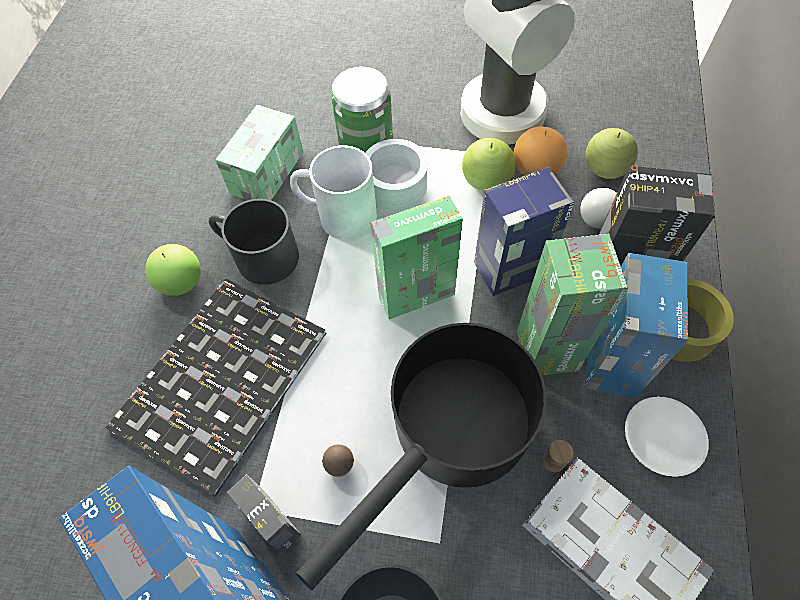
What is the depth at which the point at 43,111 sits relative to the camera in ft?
3.374

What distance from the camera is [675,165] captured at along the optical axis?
3.069 ft

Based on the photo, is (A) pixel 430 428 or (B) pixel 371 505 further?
(A) pixel 430 428

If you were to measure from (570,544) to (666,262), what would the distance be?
317 millimetres

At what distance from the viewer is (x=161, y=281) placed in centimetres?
79.9

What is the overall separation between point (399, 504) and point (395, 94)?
665 mm

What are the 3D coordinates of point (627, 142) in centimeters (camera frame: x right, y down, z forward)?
(32.6, -22.6, 87.4)

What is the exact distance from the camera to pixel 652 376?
69.7 cm

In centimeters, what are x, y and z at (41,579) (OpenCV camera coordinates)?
(-39.7, 30.9, 67.5)

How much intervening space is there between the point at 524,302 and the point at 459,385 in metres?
0.153

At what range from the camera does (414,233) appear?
0.674m

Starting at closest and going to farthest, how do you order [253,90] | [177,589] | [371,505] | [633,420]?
1. [177,589]
2. [371,505]
3. [633,420]
4. [253,90]

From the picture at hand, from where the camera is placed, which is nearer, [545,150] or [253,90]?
[545,150]

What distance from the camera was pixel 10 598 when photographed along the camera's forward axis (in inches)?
26.24

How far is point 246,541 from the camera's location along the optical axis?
673 mm

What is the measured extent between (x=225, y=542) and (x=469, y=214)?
556mm

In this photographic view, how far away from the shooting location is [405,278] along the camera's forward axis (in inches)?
29.27

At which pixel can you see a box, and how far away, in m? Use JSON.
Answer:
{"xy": [659, 212], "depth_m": 0.699}
